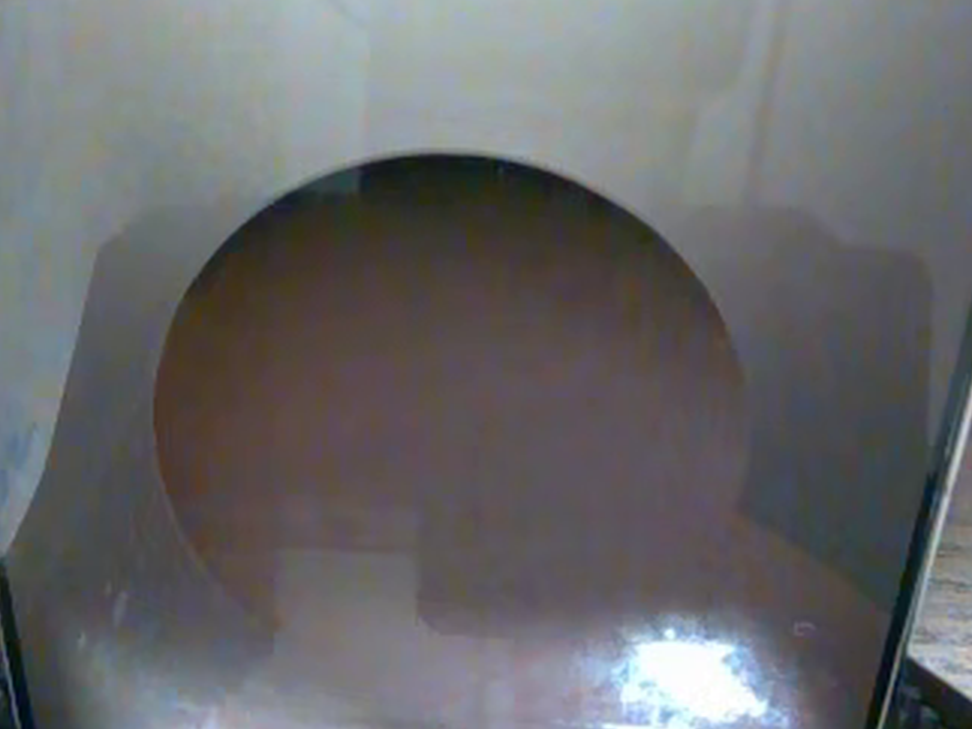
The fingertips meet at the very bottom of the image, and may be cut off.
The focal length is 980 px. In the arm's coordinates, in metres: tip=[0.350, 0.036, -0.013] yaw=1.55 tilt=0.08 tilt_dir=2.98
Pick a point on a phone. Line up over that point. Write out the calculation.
Phone: at (470, 140)
Where the gripper would land: (464, 709)
Error right in the image ≈ 0.000 m
Error up in the image ≈ 0.055 m
Image right, in the arm's axes = (cos(yaw), sin(yaw)) = (cos(1.55), sin(1.55)) = (0.021, 1.000)
Image up, in the arm's axes = (-sin(yaw), cos(yaw)) = (-1.000, 0.021)
Move = error right × image right + error up × image up = 0.000 × (0.021, 1.000) + 0.055 × (-1.000, 0.021) = (-0.055, 0.001) m
New position = tip + move = (0.350, 0.036) + (-0.055, 0.001) = (0.295, 0.037) m
Distance to move = √((-0.055)² + 0.001²) = 0.055 m
Lined up before moving (within 0.02 m)? 0.055 ≥ 0.02, so no
